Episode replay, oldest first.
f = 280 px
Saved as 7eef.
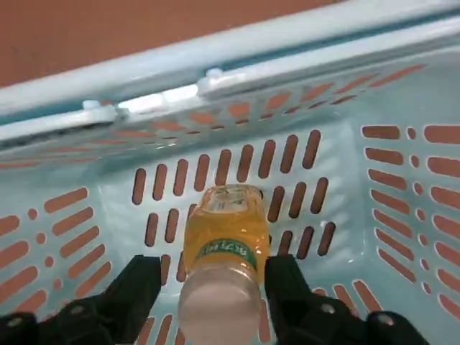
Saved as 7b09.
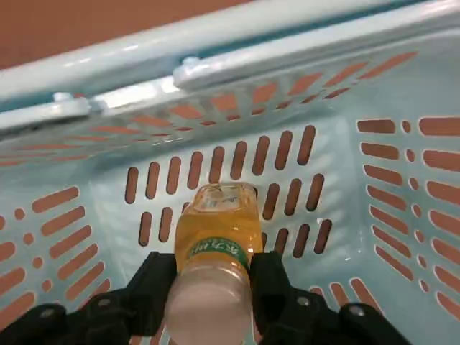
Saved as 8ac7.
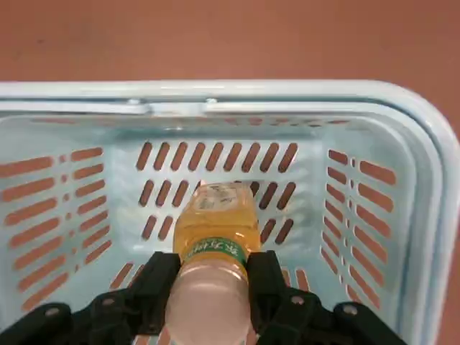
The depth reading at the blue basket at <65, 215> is 27 cm.
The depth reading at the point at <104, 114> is 17 cm.
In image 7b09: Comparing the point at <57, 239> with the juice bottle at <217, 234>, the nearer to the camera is the juice bottle at <217, 234>.
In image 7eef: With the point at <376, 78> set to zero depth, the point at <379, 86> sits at 3 cm.
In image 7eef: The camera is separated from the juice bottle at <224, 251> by 15 cm.
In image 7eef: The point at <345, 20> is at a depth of 8 cm.
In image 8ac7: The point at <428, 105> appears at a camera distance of 14 cm.
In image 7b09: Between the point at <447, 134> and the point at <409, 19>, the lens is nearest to the point at <409, 19>.
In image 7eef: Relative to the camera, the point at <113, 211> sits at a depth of 28 cm.
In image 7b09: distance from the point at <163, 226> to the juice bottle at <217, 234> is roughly 13 cm
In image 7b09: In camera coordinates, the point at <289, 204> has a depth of 28 cm.
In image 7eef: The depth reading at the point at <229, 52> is 9 cm.
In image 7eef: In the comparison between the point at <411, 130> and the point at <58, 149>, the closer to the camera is the point at <58, 149>.
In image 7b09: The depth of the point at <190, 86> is 9 cm.
